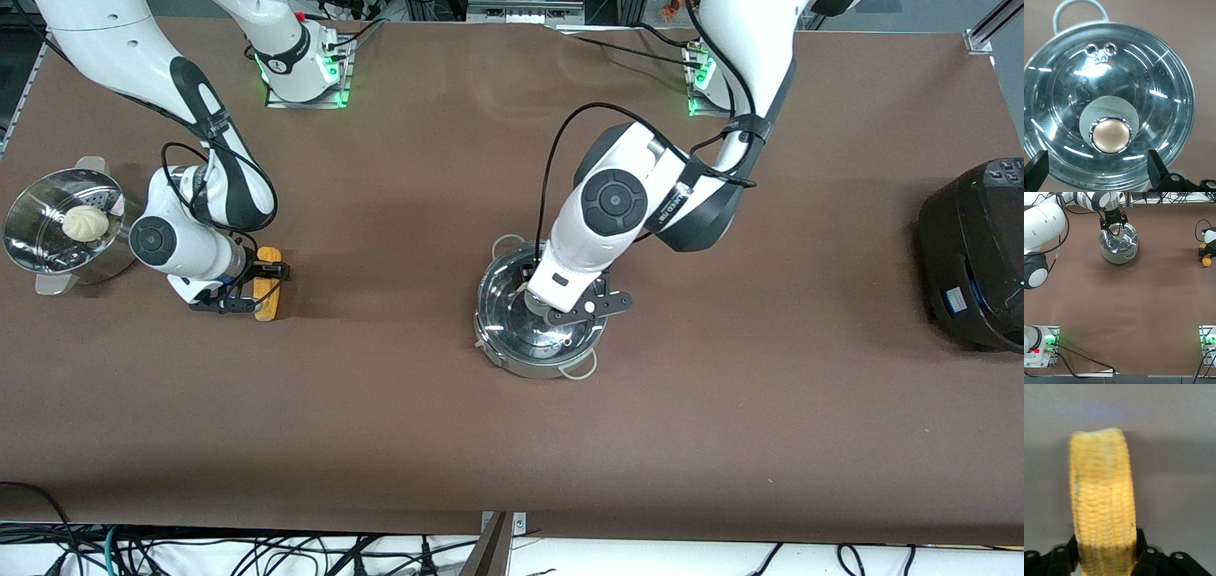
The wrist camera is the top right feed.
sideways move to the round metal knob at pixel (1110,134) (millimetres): 12 right
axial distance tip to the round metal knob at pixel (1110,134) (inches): 0.4
